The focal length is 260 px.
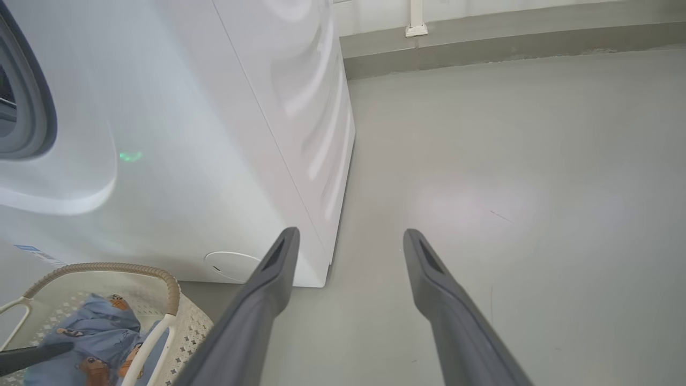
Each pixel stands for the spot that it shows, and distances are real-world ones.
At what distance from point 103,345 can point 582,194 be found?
2.424 feet

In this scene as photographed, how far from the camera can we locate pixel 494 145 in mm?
558

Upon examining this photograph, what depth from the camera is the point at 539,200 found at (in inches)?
17.52

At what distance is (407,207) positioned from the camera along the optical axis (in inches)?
19.37

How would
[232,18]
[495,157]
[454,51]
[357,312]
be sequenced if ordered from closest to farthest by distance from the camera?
[232,18] < [357,312] < [495,157] < [454,51]

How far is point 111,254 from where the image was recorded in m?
0.404

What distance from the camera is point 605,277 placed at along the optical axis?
0.342 meters

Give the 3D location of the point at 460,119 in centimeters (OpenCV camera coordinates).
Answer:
(28.4, -17.3, 63.8)

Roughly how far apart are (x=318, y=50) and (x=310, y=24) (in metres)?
0.039

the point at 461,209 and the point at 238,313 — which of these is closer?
the point at 238,313

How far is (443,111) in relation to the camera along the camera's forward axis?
2.213 feet

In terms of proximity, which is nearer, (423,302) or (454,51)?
(423,302)

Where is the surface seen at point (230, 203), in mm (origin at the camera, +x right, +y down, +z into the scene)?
(-107, 12, 256)

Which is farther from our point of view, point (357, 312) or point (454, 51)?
point (454, 51)

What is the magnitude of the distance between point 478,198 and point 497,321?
21.1 centimetres

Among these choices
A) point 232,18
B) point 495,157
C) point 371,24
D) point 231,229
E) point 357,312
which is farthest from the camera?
point 371,24

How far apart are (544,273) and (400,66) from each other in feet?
2.301

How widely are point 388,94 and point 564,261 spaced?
1.976 feet

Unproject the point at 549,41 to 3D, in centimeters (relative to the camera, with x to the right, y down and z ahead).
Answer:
(58.5, -42.7, 72.7)

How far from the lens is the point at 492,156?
1.762 feet

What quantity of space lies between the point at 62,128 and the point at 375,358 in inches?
16.43

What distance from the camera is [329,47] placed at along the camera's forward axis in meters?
0.444

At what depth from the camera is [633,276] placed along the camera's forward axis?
334 millimetres
